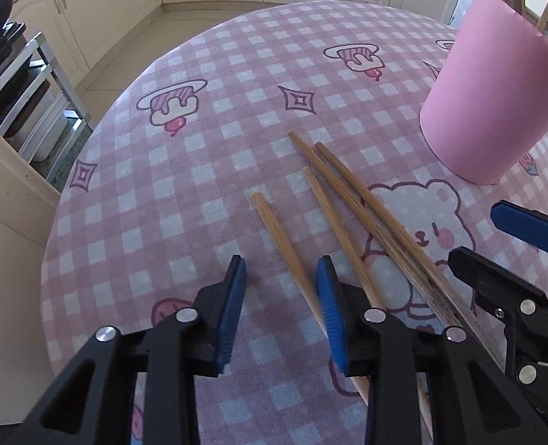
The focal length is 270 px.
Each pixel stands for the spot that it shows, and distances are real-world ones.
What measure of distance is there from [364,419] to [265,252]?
0.096 metres

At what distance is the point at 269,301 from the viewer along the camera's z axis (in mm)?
122

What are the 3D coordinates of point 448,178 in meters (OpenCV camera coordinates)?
(0.110, -0.025, 0.146)

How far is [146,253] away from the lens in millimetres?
129

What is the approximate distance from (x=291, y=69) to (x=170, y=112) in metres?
0.093

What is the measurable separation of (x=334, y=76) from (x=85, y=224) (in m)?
0.196

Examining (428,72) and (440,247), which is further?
(428,72)

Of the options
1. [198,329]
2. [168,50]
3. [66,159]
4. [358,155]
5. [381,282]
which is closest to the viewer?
[198,329]

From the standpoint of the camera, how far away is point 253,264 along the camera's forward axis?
0.128m

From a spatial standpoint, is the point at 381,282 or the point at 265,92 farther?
the point at 265,92

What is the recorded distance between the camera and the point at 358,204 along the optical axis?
0.136 m

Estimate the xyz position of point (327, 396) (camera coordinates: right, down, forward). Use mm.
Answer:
(23, 79, 104)

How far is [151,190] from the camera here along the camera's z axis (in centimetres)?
14.3

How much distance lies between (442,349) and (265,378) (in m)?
0.076

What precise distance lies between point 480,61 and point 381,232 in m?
0.104

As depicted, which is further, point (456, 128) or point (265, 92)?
point (265, 92)

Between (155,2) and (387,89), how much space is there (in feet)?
6.870

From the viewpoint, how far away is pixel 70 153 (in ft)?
2.057

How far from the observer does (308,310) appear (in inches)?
4.72

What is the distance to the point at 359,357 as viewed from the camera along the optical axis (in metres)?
0.067

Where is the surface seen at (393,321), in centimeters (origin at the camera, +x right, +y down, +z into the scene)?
(3.6, 3.1, 7.4)

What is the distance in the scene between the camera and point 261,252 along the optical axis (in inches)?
5.13

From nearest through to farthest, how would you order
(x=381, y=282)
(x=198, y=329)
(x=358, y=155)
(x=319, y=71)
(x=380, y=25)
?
(x=198, y=329)
(x=381, y=282)
(x=358, y=155)
(x=319, y=71)
(x=380, y=25)
